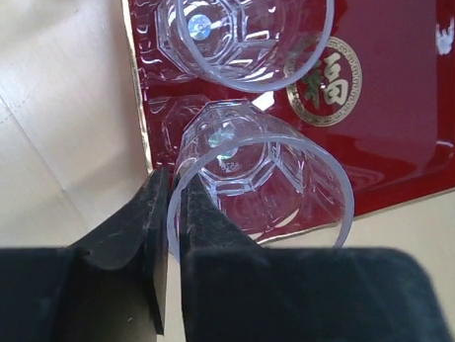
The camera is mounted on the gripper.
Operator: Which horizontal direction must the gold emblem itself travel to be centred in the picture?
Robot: left
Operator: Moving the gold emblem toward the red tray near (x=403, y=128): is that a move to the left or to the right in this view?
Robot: right
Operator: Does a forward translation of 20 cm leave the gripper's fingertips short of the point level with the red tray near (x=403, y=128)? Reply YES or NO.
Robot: NO.
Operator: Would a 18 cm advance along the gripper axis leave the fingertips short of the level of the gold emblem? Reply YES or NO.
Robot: NO.
